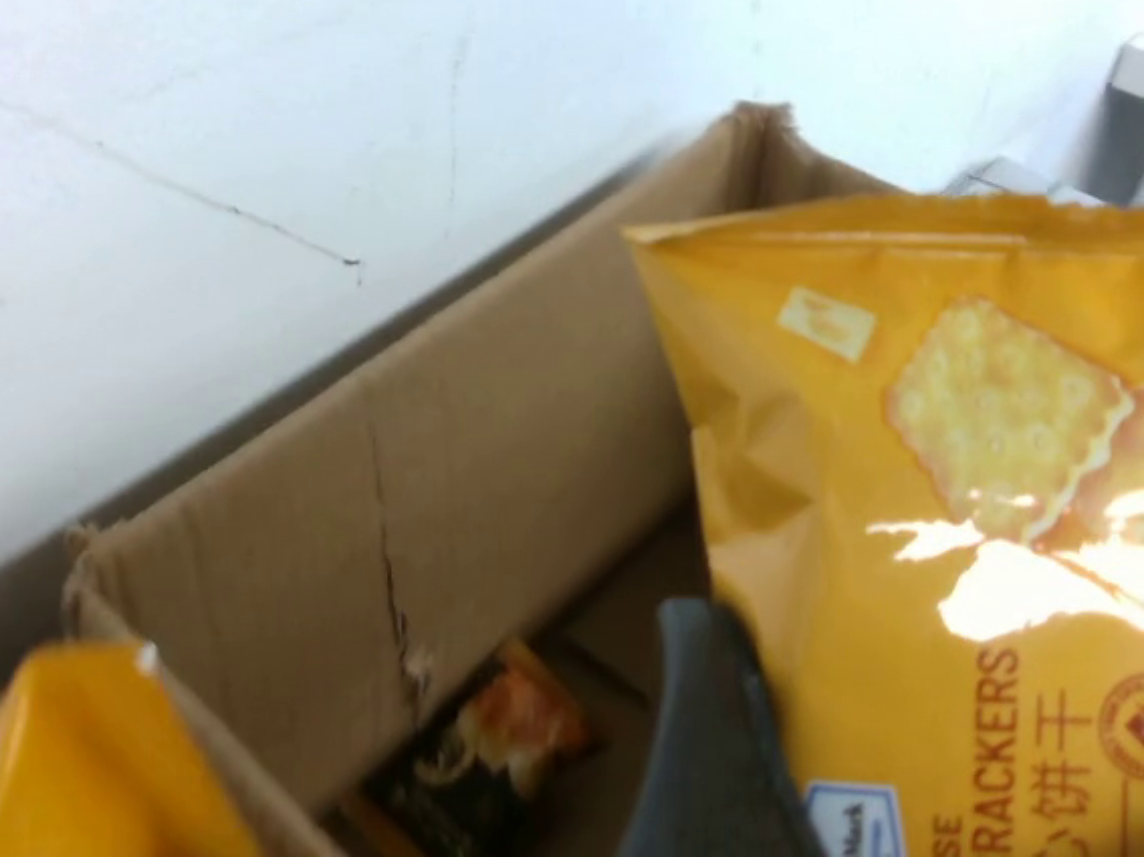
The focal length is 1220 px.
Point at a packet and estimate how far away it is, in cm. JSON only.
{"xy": [454, 791], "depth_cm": 44.1}
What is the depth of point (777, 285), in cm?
10.5
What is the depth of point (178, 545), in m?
0.325
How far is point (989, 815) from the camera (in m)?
0.101
